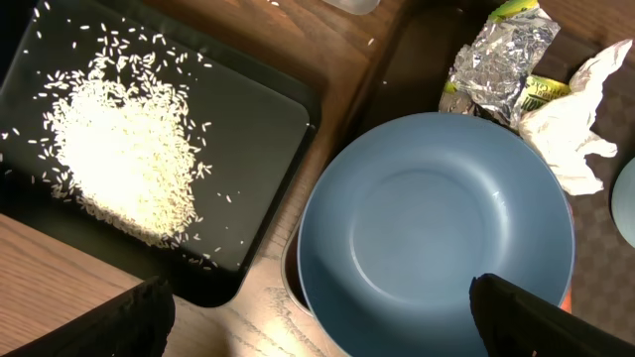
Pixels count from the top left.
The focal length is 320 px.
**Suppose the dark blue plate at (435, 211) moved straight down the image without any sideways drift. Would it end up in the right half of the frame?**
yes

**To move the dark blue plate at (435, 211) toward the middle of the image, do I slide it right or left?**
left

